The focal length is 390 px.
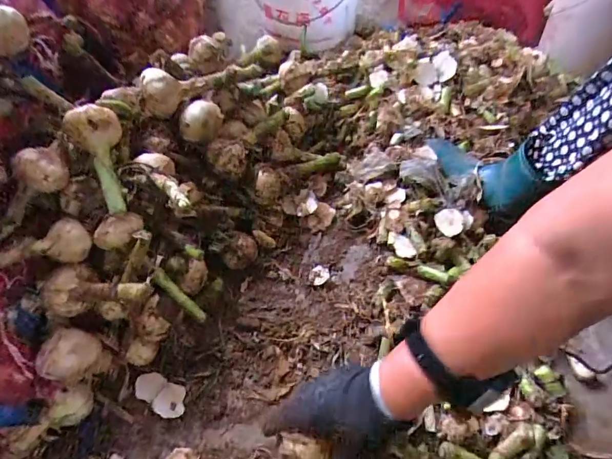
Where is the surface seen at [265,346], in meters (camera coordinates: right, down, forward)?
(-0.054, 0.156, 0.524)

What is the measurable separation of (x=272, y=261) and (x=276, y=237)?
0.129 ft

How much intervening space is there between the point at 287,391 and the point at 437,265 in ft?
0.87

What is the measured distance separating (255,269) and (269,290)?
0.04 meters

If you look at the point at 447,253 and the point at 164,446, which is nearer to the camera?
the point at 164,446

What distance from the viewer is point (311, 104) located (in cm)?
74.8

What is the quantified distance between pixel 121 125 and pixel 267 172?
0.21 metres

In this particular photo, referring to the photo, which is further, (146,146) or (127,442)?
(146,146)

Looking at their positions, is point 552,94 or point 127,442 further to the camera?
point 552,94

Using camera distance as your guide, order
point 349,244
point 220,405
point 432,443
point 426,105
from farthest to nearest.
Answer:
point 426,105
point 349,244
point 220,405
point 432,443

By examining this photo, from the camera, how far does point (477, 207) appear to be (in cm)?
56.3

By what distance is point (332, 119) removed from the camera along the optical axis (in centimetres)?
74.3

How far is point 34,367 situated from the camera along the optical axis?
1.435ft

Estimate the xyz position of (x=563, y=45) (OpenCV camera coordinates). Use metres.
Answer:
(0.503, -0.359, 0.769)

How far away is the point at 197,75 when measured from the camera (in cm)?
59.3

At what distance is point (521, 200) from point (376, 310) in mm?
243

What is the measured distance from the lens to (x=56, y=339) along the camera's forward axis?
440mm

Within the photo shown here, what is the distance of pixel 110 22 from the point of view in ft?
2.26

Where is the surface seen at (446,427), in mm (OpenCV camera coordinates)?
(161, 227, 451)

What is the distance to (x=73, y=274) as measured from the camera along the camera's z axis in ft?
1.50

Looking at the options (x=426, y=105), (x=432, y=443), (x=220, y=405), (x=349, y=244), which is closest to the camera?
(x=432, y=443)

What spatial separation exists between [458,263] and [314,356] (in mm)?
236

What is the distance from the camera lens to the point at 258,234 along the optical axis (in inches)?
23.58
